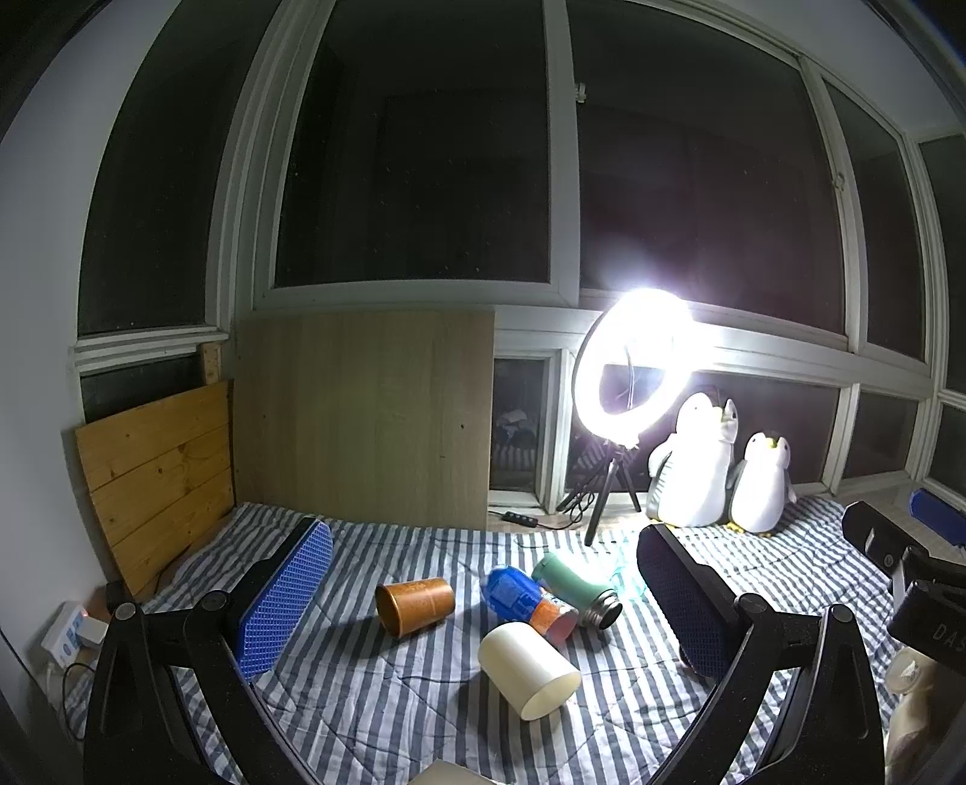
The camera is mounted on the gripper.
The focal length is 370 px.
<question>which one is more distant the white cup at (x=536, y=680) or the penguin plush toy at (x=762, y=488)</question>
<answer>penguin plush toy</answer>
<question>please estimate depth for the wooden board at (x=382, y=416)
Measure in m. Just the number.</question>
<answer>0.683</answer>
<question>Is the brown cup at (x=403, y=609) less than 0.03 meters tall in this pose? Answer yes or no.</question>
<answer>No.</answer>
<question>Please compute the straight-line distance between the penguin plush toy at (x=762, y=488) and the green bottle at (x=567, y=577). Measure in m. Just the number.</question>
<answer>0.489</answer>
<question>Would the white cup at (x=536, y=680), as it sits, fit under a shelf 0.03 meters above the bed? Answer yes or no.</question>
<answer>No.</answer>
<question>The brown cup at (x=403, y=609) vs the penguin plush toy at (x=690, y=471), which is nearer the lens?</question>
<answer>brown cup</answer>
